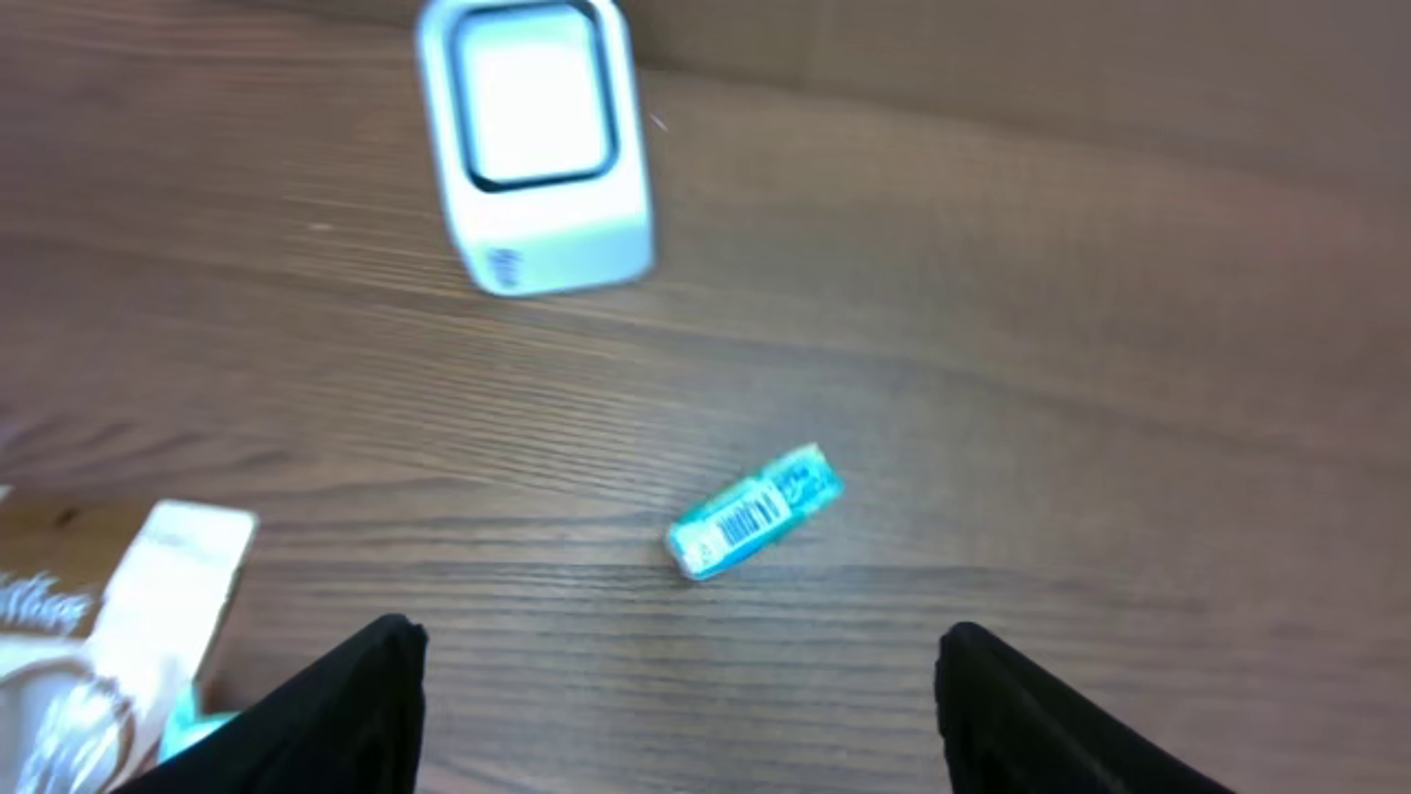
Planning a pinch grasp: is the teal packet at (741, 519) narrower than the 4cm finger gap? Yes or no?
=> Yes.
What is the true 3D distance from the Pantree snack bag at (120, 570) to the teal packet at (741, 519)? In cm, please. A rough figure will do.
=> 27cm.
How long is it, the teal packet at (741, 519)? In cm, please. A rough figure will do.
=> 7cm.
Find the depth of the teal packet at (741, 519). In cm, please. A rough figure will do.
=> 29cm.
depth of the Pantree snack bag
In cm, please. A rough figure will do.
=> 31cm.
